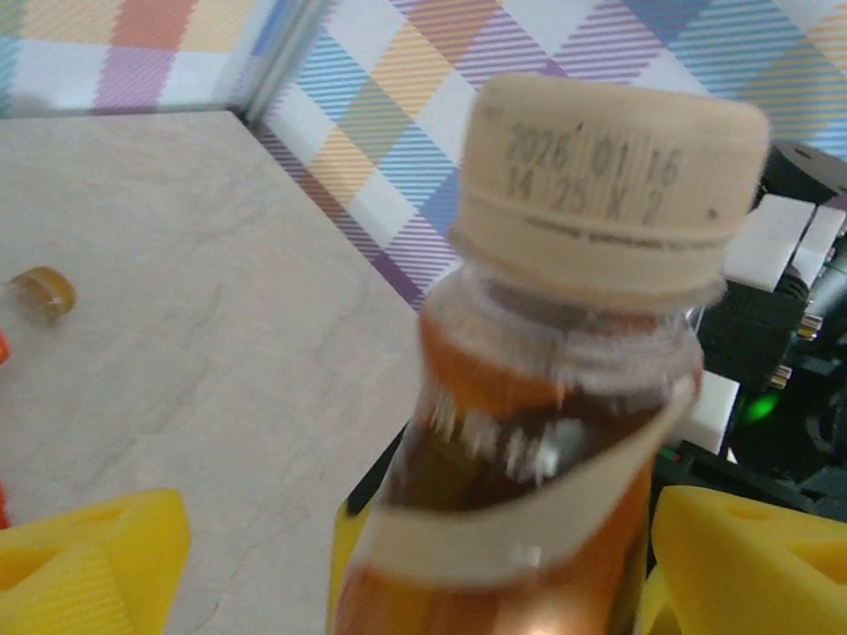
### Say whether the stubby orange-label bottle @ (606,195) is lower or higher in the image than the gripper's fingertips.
Higher

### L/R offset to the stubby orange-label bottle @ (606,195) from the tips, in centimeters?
Right by 1.9 cm

